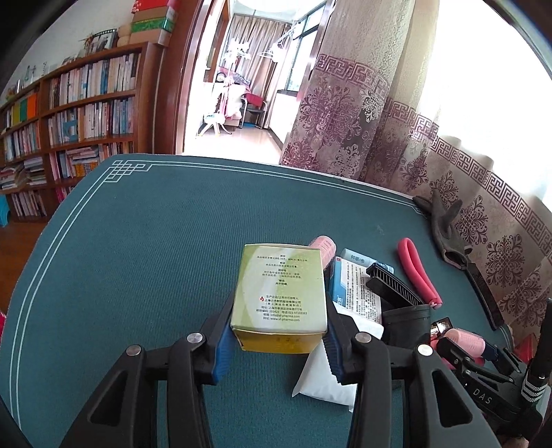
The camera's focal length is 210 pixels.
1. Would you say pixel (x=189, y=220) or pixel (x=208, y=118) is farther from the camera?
pixel (x=208, y=118)
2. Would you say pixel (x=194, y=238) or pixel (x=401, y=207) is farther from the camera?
pixel (x=401, y=207)
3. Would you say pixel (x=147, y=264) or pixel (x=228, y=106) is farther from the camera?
pixel (x=228, y=106)
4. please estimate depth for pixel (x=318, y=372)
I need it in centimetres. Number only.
13.0
